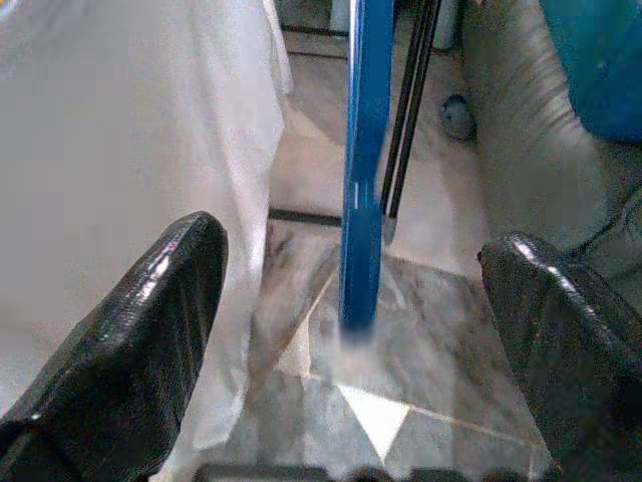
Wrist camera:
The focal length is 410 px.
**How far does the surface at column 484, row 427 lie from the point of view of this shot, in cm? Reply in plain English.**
Approximately 71.8 cm.

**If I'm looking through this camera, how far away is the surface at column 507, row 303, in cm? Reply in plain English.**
Maybe 9.0 cm.

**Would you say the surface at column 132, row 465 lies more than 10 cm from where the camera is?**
No

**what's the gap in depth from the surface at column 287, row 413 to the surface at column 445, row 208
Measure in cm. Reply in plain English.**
Depth difference is 24.7 cm.

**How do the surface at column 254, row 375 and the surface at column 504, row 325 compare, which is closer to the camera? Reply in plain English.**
Going with the surface at column 504, row 325.

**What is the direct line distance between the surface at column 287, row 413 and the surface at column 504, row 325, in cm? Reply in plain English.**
That's roughly 70.1 cm.

